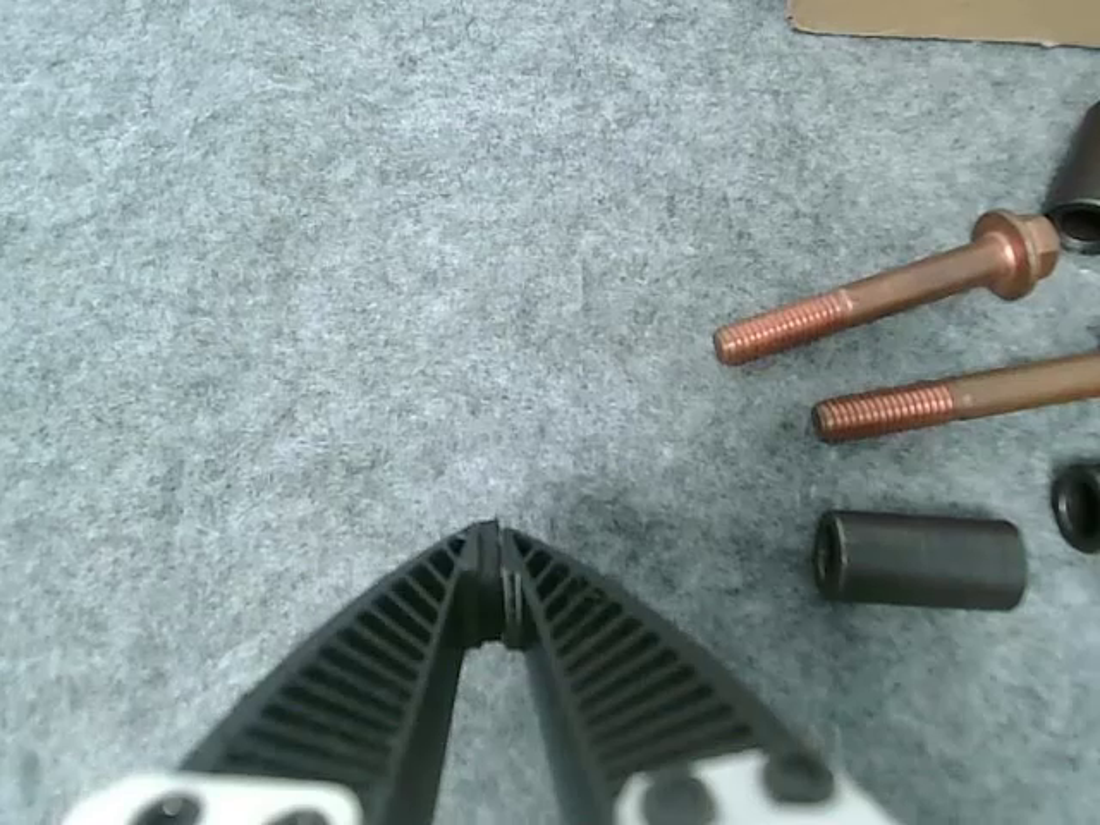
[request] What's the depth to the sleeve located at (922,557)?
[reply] Roughly 144 millimetres.
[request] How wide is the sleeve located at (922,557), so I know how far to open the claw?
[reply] Somewhere near 17 millimetres.
